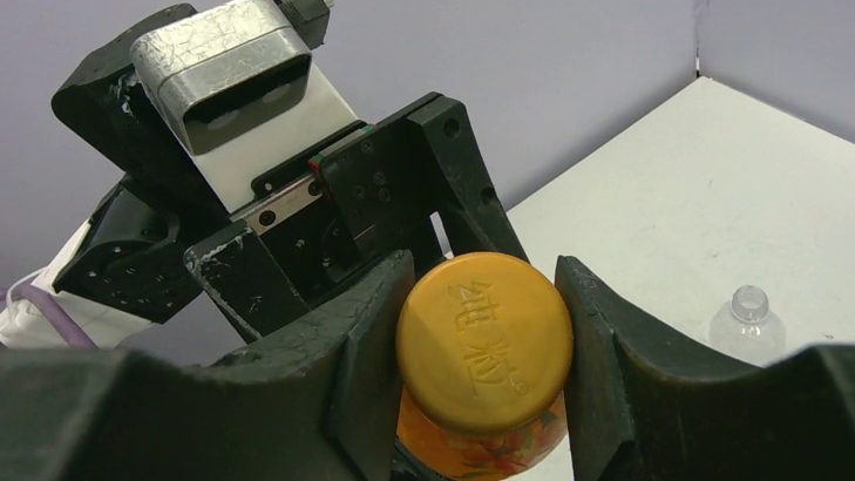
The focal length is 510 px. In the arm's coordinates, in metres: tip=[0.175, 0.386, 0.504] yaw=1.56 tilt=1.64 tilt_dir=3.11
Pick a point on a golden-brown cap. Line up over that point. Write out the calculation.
Golden-brown cap: at (483, 329)
Going straight down, the gripper lands: below the picture
Offset right in the picture ≈ 0.007 m
Offset up in the picture ≈ -0.035 m (measured in the arm's xy plane; from this camera angle, the point appears above the landing spot)
Picture right, in the arm's axes = (cos(yaw), sin(yaw)) = (cos(1.56), sin(1.56)) = (0.011, 1.000)
Picture up, in the arm's axes = (-sin(yaw), cos(yaw)) = (-1.000, 0.011)
Move = offset right × picture right + offset up × picture up = 0.007 × (0.011, 1.000) + (-0.035) × (-1.000, 0.011) = (0.035, 0.007) m
Goal = tip + move = (0.175, 0.386) + (0.035, 0.007) = (0.210, 0.393) m
Distance to move = √(0.035² + 0.007²) = 0.036 m
Lined up before moving (within 0.02 m)? 0.036 ≥ 0.02, so no
